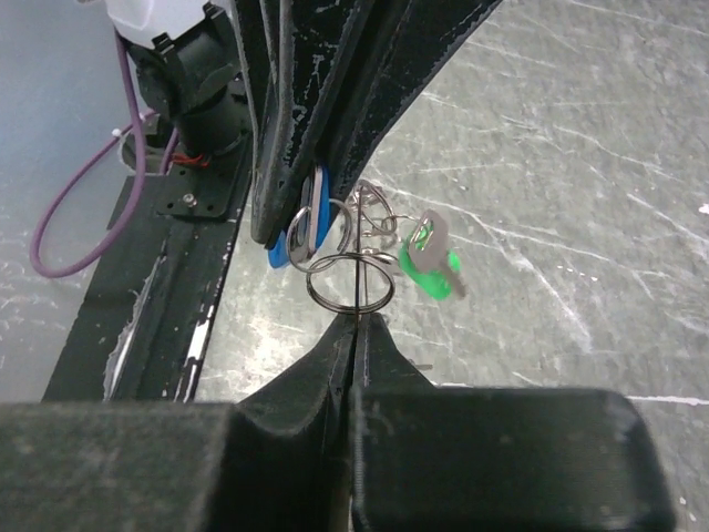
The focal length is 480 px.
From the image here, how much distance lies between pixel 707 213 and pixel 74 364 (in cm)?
56.9

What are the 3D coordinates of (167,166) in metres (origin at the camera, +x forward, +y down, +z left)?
(0.502, -0.102, 0.191)

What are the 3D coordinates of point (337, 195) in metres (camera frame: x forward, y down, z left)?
(0.110, -0.016, 0.004)

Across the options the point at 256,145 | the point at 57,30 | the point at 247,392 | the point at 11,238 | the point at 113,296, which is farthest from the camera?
the point at 57,30

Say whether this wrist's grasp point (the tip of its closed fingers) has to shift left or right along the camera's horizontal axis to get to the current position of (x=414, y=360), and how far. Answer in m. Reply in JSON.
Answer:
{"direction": "right", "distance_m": 0.046}

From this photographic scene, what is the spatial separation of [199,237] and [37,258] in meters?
0.150

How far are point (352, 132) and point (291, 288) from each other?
1.093 feet

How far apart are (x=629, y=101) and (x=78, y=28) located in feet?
2.223

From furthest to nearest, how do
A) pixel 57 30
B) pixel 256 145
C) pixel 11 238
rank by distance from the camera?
pixel 57 30 > pixel 11 238 > pixel 256 145

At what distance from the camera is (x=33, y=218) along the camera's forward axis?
0.485 metres

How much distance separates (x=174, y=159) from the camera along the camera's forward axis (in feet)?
1.627

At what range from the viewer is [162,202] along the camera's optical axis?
47.3 cm

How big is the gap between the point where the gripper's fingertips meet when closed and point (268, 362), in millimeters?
262

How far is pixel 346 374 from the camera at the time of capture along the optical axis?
3.74 inches

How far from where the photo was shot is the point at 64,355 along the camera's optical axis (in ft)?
1.342

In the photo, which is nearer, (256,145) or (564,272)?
(256,145)

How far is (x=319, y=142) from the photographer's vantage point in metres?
0.102

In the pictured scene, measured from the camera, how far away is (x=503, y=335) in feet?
1.265

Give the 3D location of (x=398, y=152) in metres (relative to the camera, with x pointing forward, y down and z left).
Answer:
(0.489, -0.116, -0.045)

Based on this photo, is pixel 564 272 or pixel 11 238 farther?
pixel 11 238

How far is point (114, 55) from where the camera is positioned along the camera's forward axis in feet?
1.957

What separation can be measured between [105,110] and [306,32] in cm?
55.5

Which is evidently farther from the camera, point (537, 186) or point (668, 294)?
point (537, 186)

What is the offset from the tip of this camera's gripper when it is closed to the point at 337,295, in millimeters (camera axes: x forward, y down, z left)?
(268, 7, 17)

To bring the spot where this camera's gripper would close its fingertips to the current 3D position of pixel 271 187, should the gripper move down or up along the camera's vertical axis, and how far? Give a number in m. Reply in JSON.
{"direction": "up", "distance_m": 0.036}

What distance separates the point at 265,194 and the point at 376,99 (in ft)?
0.116

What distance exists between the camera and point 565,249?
418 millimetres
